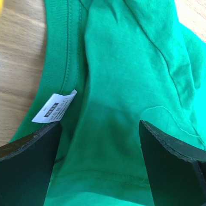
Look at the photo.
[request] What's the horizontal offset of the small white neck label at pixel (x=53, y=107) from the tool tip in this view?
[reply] Relative to the jaws, the side-to-side position of the small white neck label at pixel (x=53, y=107) is 0.033 m left.
